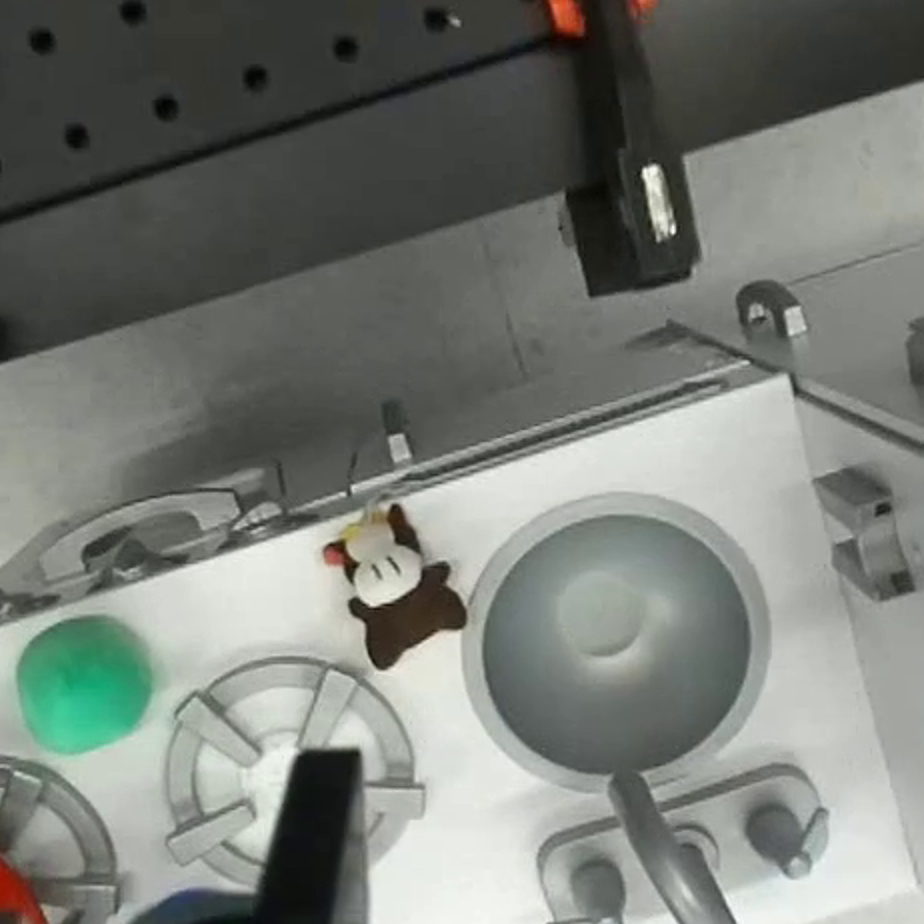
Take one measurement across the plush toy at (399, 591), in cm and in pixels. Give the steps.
Physical size ≈ 6.7 cm
Endpoints: (364, 521), (423, 639)
Size in the image = √((423 - 364)² + (639 - 521)²) = 132 px
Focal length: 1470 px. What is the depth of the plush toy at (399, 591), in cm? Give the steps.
Distance = focal length · physical size / size in the image = 1470 · 6.7 / 132 = 74.6 cm
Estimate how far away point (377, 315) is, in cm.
116.5
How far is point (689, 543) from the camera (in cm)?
76.7
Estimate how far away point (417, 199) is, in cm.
42.9
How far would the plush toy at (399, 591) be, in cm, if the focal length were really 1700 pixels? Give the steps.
Distance = focal length · physical size / size in the image = 1700 · 6.7 / 132 = 86.3 cm
